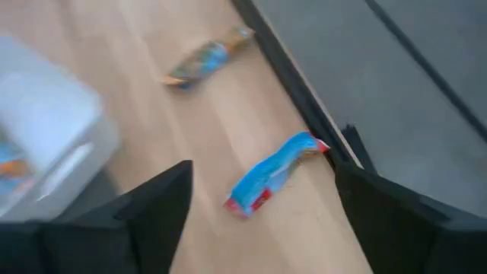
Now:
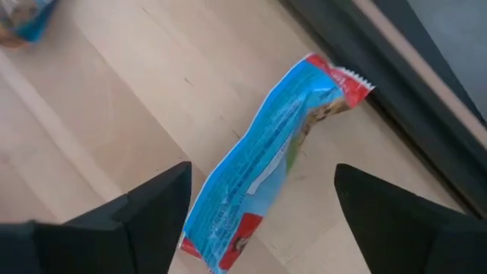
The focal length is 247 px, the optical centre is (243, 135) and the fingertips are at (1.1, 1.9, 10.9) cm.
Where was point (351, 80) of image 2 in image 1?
[321, 143]
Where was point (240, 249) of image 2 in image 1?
[260, 203]
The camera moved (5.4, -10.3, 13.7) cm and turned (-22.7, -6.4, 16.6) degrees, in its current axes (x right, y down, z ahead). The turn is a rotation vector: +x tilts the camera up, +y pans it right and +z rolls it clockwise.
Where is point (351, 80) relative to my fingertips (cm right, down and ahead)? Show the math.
Same point in image 1: (321, 143)
Lens distortion: small
Without the rotation = (321, 143) rotated by (22.7, 6.4, -16.6) degrees = (345, 9)
Shift in y = 9 - 80 = -71 px
Pixels from centre = 9 - 135 = -126 px
Depth = (focal length * move down - pixels from centre * move ahead) / shift = (247 * (-10.3) - (-126) * 13.7) / (-71) = (-2544.1 - (-1726.2)) / (-71) = -817.9 / (-71) = 11.5 cm
Right of the camera = (x - centre x) * depth / focal length = (351 - 243) * 11.5 / 247 = 5.0 cm
Down from the camera = (y - centre y) * depth / focal length = (80 - 135) * 11.5 / 247 = -2.6 cm
Offset = (right, down, depth) - fingertips = (5.0, -2.6, 11.5) - (1.1, 1.9, 10.9) = (3.9, -4.5, 0.6) cm
Between the fingers? no
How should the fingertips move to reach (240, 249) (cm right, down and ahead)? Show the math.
Same point in image 1: (260, 203)
Lens distortion: small
Without the rotation = (260, 203) rotated by (22.7, 6.4, -16.6) degrees = (292, 93)
Shift in y = 93 - 249 = -156 px
Pixels from centre = 93 - 135 = -42 px
Depth = (focal length * move down - pixels from centre * move ahead) / shift = (247 * (-10.3) - (-42) * 13.7) / (-156) = (-2544.1 - (-575.4)) / (-156) = -1968.7 / (-156) = 12.6 cm
Right of the camera = (x - centre x) * depth / focal length = (240 - 243) * 12.6 / 247 = -0.2 cm
Down from the camera = (y - centre y) * depth / focal length = (249 - 135) * 12.6 / 247 = 5.8 cm
Offset = (right, down, depth) - fingertips = (-0.2, 5.8, 12.6) - (1.1, 1.9, 10.9) = (-1.3, 3.9, 1.7) cm
Between the fingers? no
